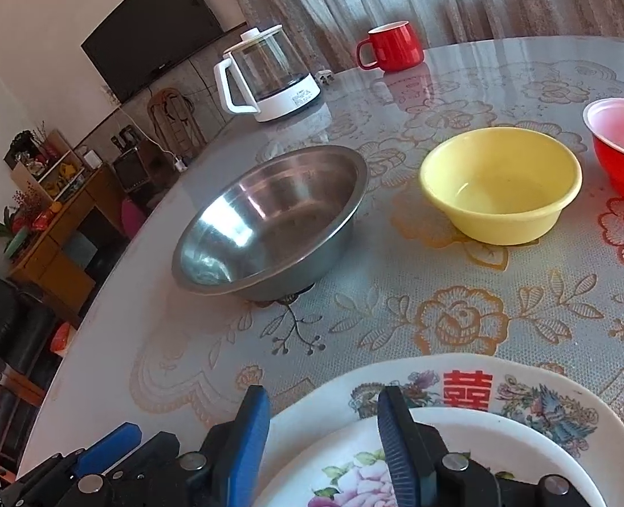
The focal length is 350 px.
Relative to the camera, is the spot at (439,63) nearer than the spot at (183,347)? True or false? False.
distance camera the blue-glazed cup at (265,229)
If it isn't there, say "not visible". not visible
Give the pixel coordinates of the bigger plate. If it isn't there, say "not visible". (547,394)
Say the depth of the spot at (460,371). 12.7 centimetres.
